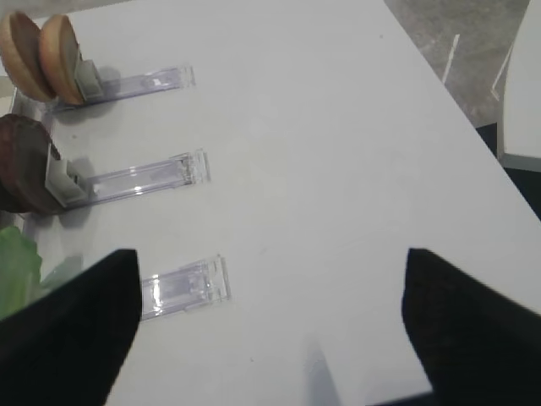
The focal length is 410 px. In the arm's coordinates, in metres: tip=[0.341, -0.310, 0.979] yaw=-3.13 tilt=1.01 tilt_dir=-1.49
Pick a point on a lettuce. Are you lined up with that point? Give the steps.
Lettuce: at (15, 263)
Where the gripper would land if lowered vertically: (301, 399)
Gap right in the image ~ -0.192 m
Gap up in the image ~ 0.077 m
Image right, in the arm's axes = (cos(yaw), sin(yaw)) = (cos(-3.13), sin(-3.13)) = (-1.000, -0.012)
Image up, in the arm's axes = (-sin(yaw), cos(yaw)) = (0.012, -1.000)
Move = gap right * image right + gap up * image up = -0.192 * (-1.000, -0.012) + 0.077 * (0.012, -1.000) = (0.193, -0.075) m
New position = tip + move = (0.341, -0.310) + (0.193, -0.075) = (0.534, -0.385) m
Distance to move = sqrt(0.193**2 + (-0.075)**2) = 0.207 m
Lined up (within 0.02 m)? 0.207 >= 0.02, so no
